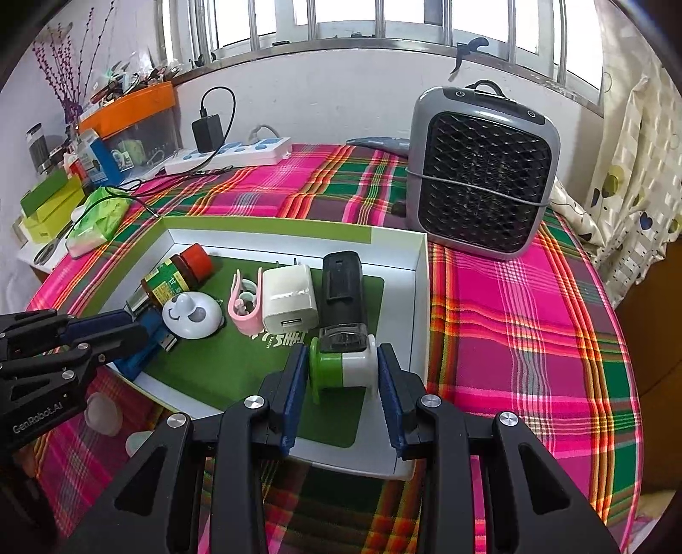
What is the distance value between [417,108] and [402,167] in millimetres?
197

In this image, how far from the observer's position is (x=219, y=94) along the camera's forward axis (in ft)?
1.524

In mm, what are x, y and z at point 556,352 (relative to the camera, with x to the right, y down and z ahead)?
(155, 47, 136)

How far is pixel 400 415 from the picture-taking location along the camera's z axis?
0.070m

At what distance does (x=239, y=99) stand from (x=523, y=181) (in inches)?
24.37

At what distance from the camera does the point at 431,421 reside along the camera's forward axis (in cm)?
6.8

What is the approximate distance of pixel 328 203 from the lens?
25.1cm

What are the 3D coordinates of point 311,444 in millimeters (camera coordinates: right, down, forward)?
(-14, 79, 113)

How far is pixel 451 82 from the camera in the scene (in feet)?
1.223

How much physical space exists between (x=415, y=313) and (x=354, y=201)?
0.476 feet

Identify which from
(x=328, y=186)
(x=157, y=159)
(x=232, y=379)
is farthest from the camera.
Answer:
(x=157, y=159)

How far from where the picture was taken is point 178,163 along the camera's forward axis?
1.254ft

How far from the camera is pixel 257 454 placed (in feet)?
0.199

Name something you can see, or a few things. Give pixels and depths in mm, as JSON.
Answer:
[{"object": "grey heater", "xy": [481, 183], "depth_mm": 156}]

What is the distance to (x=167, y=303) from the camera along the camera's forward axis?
0.151m

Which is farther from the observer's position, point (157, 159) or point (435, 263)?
point (157, 159)

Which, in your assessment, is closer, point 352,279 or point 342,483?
point 342,483

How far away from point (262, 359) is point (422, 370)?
0.092 m
